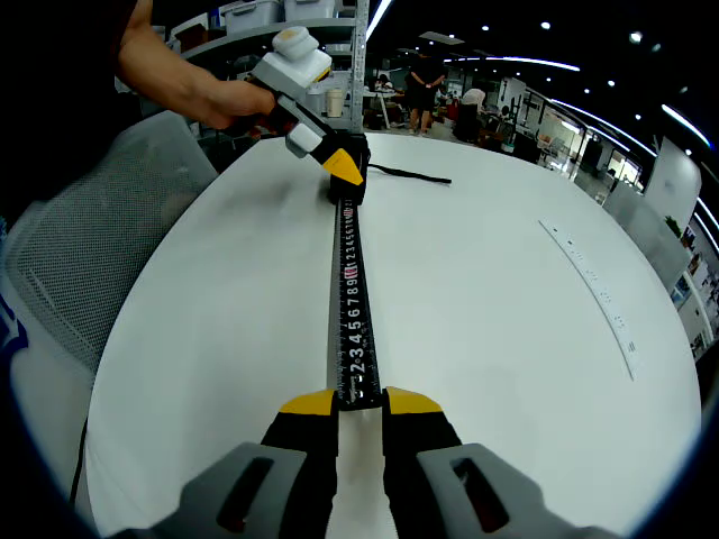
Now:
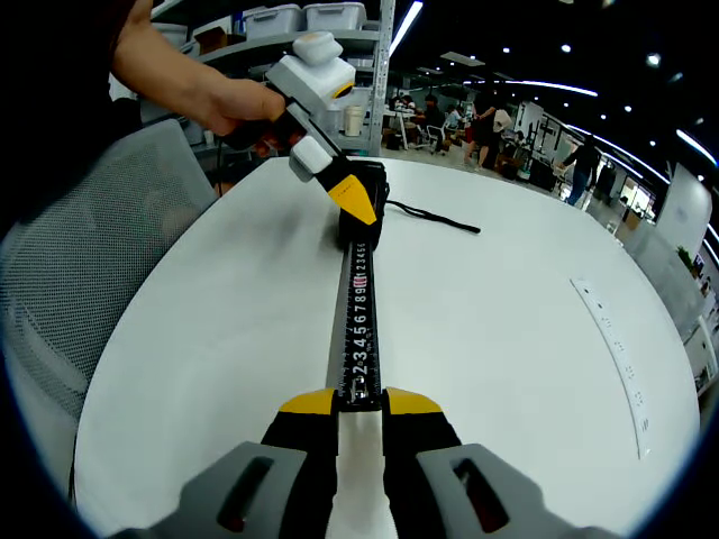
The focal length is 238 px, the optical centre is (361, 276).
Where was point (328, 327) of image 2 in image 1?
[326, 257]
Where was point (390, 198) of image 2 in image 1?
[371, 162]
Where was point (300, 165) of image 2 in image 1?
moved
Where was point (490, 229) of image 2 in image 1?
[464, 185]
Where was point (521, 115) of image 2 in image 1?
[504, 90]
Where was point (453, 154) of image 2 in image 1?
[435, 130]
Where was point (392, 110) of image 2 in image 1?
[372, 91]
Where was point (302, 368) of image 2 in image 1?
[306, 289]
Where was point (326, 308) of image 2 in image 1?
[323, 245]
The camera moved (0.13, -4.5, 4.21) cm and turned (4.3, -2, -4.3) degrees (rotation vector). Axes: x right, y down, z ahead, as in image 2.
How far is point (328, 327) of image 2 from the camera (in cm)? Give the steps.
Same point in image 1: (326, 257)
Lens distortion: small
Without the rotation = (326, 257) rotated by (-4.3, 2, 4.3) degrees = (335, 273)
Shift in y = 273 - 327 = -54 px
Pixels from centre = 273 - 276 = -3 px
Depth = (focal length * move down - pixels from centre * move ahead) / shift = (238 * (-4.5) - (-3) * 4.21) / (-54) = (-1071 - (-12.63)) / (-54) = -1058.37 / (-54) = 19.6 cm
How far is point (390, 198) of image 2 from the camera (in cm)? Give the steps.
Same point in image 1: (371, 162)
Lens distortion: too large to triangulate
Estimated depth ~ 38.2 cm
